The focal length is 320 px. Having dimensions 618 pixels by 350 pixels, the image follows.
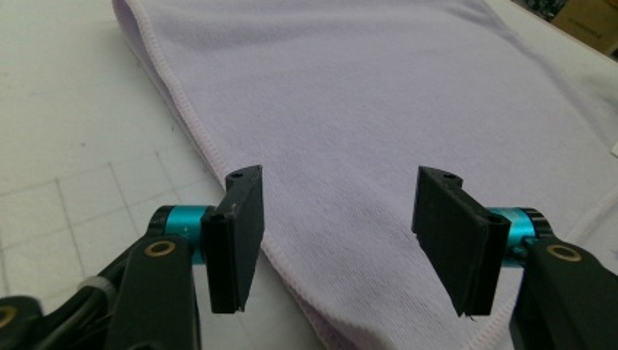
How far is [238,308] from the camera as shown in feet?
0.24

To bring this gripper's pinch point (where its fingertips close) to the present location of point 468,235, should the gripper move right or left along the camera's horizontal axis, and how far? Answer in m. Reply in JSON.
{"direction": "right", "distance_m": 0.027}

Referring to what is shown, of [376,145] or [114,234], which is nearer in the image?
[114,234]

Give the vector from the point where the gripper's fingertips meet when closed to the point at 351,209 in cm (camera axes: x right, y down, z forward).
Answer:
(1.2, 0.9, 4.3)

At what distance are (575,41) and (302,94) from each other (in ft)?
1.44

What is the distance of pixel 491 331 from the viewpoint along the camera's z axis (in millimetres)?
128

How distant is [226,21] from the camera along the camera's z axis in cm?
23.4

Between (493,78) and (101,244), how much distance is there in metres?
0.32

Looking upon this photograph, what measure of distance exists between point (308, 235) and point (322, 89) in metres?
0.11

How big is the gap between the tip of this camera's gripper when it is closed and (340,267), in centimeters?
3.9

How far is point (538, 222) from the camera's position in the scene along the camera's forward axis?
7.6 centimetres

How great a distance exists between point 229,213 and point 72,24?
20.6 cm

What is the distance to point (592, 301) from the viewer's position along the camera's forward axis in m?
0.05

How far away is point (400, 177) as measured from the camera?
0.586ft

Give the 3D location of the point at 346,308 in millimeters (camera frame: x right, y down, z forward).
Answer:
(15, 53, 125)

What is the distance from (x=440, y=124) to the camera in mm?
221

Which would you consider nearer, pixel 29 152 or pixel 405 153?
pixel 29 152

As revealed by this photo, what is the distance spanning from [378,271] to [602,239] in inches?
5.98

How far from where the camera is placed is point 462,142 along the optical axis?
214mm

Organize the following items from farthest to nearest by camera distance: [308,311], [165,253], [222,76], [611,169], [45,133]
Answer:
[611,169] > [222,76] > [45,133] > [308,311] > [165,253]

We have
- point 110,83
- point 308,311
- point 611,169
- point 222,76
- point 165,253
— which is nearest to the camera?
point 165,253

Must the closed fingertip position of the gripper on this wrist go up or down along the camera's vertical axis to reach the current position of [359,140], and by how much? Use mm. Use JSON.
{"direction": "up", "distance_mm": 28}

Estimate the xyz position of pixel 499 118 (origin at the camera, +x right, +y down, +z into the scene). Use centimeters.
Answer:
(14.8, -4.4, 24.5)

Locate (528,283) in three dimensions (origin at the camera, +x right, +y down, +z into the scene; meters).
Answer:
(0.046, 0.023, 0.066)

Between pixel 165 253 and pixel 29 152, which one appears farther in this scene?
pixel 29 152

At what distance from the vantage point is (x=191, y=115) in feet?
0.54

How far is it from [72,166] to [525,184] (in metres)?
0.25
